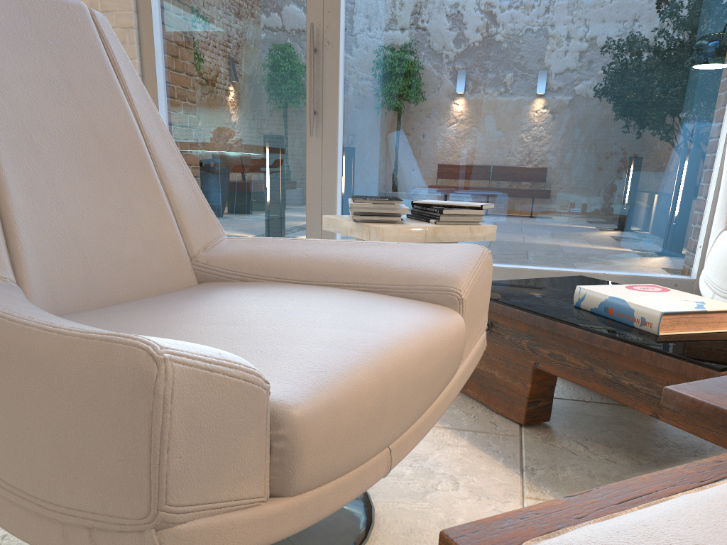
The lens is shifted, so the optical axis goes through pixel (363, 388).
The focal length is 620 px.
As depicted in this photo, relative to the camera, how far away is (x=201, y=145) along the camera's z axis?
3.42 m

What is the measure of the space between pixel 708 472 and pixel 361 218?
65.7 inches

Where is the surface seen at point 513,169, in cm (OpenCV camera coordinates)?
(75, -110, 310)

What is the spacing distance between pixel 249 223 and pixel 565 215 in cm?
171

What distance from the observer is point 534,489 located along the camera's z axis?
4.67 ft

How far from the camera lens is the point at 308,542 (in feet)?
3.75

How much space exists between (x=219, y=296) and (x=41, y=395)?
65cm

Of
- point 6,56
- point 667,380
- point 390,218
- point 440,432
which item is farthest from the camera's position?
point 390,218

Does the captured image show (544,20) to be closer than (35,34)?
No

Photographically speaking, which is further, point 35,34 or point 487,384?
point 487,384

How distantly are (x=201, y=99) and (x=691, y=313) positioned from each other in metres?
2.87

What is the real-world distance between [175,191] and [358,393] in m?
0.81

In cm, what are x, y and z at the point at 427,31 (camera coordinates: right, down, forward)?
(31, -173, 300)

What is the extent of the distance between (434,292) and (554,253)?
2163 mm

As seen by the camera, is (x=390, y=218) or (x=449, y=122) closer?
(x=390, y=218)

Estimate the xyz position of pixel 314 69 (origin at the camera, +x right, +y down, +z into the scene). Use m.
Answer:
(-0.24, -1.57, 3.06)

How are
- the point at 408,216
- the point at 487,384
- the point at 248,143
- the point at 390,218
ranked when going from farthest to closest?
the point at 248,143 > the point at 408,216 > the point at 390,218 > the point at 487,384

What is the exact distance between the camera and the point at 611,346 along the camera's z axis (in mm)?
1411

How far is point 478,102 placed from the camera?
120 inches

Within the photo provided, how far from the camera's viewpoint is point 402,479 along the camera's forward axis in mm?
1448

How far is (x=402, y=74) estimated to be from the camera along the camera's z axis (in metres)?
3.08

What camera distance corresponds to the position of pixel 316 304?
117cm

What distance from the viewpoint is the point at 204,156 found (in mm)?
3438
